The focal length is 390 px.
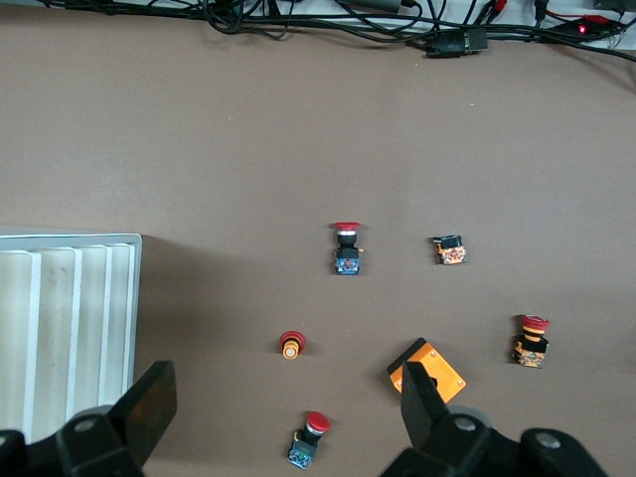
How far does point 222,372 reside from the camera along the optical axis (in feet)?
1.965

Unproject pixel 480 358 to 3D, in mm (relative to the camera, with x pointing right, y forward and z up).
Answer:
(251, 603, -181)

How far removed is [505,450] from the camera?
102 mm

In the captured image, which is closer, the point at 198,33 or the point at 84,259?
the point at 84,259

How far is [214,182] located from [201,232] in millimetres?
79

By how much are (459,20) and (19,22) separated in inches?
26.13

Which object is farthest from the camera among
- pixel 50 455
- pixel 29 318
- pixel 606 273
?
pixel 606 273

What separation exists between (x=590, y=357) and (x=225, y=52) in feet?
2.440

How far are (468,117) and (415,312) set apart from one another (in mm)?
312

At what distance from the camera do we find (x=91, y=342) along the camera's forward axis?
1.637ft

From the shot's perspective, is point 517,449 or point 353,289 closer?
point 517,449

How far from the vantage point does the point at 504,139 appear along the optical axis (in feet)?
1.945

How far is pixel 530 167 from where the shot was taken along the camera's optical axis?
595mm

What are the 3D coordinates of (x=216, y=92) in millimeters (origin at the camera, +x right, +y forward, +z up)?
(-159, 585, 229)

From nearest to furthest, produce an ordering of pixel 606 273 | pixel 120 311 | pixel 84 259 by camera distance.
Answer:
pixel 84 259, pixel 120 311, pixel 606 273

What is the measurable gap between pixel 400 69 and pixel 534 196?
28.6cm

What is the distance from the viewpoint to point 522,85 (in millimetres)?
589

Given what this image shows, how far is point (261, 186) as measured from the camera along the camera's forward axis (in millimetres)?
590

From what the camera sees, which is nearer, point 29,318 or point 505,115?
point 29,318

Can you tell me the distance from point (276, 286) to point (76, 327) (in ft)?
0.873

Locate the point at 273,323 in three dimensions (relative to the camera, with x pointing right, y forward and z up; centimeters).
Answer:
(-7.3, 59.8, -12.5)

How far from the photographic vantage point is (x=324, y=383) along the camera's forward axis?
60.1cm

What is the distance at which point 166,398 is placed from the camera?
14.3 centimetres
